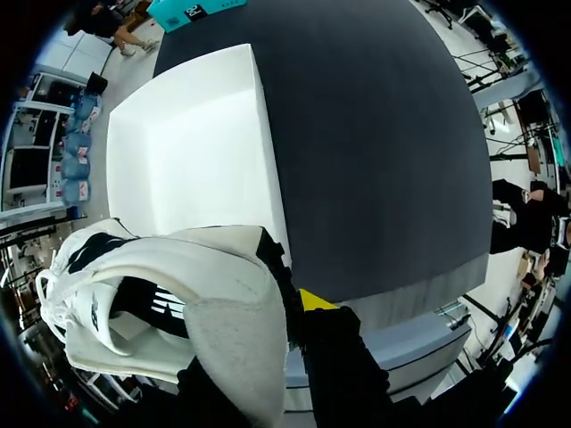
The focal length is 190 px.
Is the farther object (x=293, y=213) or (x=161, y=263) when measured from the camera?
(x=293, y=213)

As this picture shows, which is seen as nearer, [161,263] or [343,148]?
[161,263]

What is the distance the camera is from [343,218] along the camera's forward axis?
1.154ft

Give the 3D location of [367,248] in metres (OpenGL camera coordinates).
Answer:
(0.170, -0.061, -0.357)

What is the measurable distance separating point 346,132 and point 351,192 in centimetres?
12.0

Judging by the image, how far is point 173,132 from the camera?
343 mm

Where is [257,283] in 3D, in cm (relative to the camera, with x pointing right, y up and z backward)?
(-1.1, -2.7, -7.4)

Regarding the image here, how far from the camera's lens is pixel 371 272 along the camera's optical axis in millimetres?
363

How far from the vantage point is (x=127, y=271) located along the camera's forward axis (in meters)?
0.061

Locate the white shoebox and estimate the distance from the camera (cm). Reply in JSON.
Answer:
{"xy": [192, 152], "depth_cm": 34.8}

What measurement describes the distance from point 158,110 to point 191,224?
0.272m

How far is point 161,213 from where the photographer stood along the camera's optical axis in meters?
0.370

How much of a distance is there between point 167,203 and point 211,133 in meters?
0.183

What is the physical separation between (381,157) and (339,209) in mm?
142

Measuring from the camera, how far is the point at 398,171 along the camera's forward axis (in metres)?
0.331

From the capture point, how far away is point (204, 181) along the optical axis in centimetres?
35.5

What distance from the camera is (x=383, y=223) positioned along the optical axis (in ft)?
1.141

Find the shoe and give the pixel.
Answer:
(169, 294)
